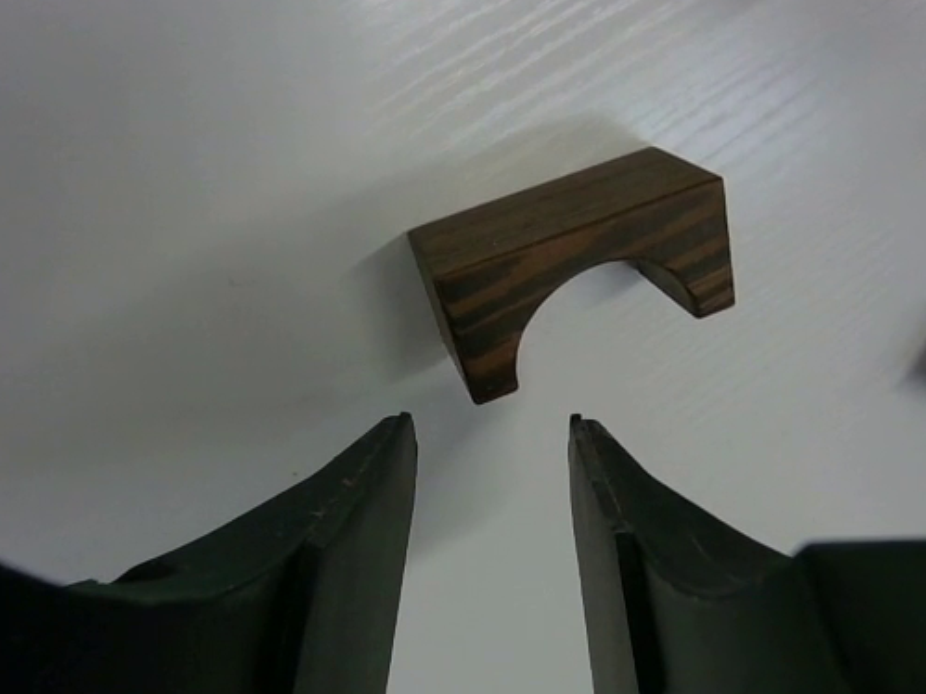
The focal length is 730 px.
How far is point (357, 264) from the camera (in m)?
0.15
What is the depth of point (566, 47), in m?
0.15
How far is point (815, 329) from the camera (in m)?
0.20
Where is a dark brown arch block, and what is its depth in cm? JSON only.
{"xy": [570, 260], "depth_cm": 13.6}
